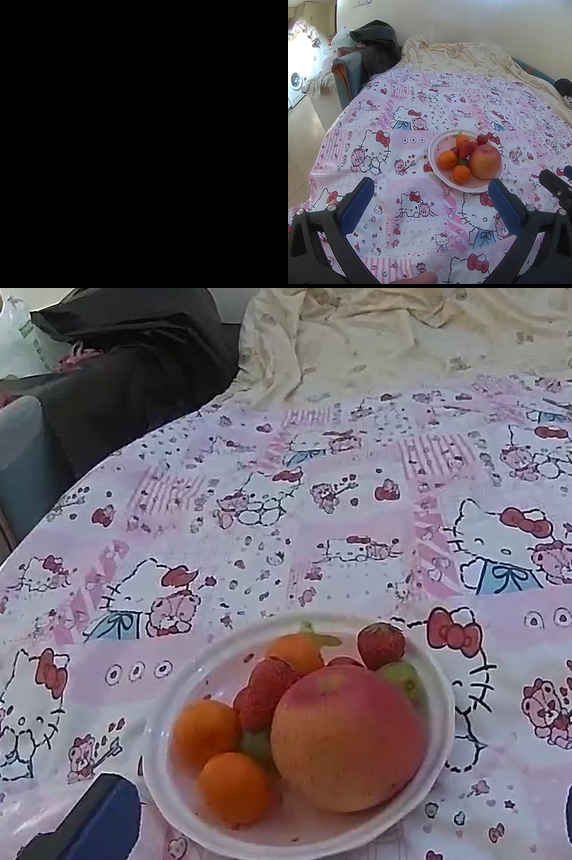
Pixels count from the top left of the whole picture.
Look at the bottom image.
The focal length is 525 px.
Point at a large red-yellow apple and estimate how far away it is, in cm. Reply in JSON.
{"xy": [348, 739], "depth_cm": 25.5}
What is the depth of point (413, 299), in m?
1.22
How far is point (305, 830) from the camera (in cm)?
27.8
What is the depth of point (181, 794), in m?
0.30
